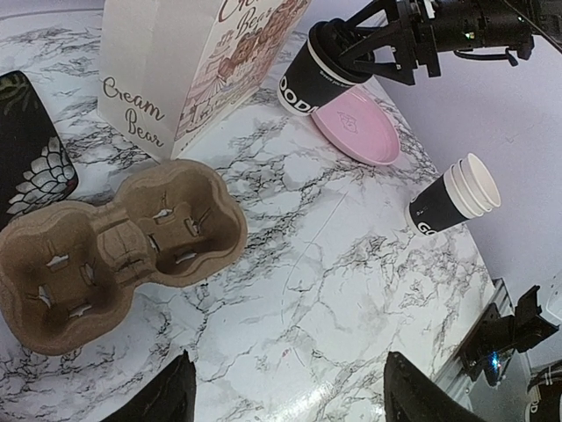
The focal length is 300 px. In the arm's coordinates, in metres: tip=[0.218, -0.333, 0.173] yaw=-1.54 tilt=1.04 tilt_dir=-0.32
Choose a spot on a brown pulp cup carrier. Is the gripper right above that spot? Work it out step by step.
Brown pulp cup carrier: pixel (75, 258)
Spot straight below the gripper: (192, 366)
Gap right in the picture ≈ -0.113 m
Gap up in the picture ≈ 0.073 m
Picture right, in the arm's axes = (cos(yaw), sin(yaw)) = (cos(-1.54), sin(-1.54)) = (0.031, -1.000)
Picture up, in the arm's axes = (-sin(yaw), cos(yaw)) = (1.000, 0.031)
Move = gap right × picture right + gap up × picture up = -0.113 × (0.031, -1.000) + 0.073 × (1.000, 0.031) = (0.069, 0.115) m
New position = tip + move = (0.218, -0.333) + (0.069, 0.115) = (0.287, -0.218) m
Length of the move = √(0.069² + 0.115²) = 0.134 m
Lined up (within 0.02 m)? 0.134 ≥ 0.02, so no
